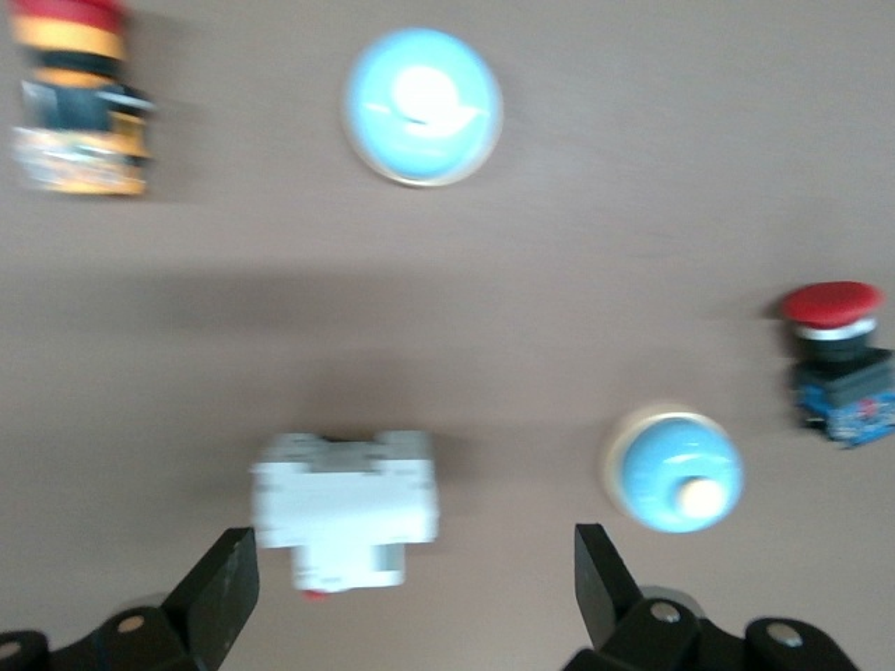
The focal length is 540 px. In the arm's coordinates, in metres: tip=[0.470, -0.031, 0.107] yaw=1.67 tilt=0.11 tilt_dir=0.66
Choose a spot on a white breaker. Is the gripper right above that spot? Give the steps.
White breaker: pixel (346, 505)
Spot straight below the gripper: (414, 408)
Error right in the picture ≈ -0.032 m
Error up in the picture ≈ -0.033 m
Picture right, in the arm's axes = (cos(yaw), sin(yaw)) = (cos(1.67), sin(1.67)) = (-0.099, 0.995)
Picture up, in the arm's axes = (-sin(yaw), cos(yaw)) = (-0.995, -0.099)
Move = error right * picture right + error up * picture up = -0.032 * (-0.099, 0.995) + (-0.033) * (-0.995, -0.099) = (0.036, -0.029) m
Goal = tip + move = (0.470, -0.031) + (0.036, -0.029) = (0.506, -0.060) m
Length of the move = sqrt(0.036^2 + (-0.029)^2) = 0.046 m
Lined up (within 0.02 m)? 0.046 >= 0.02, so no
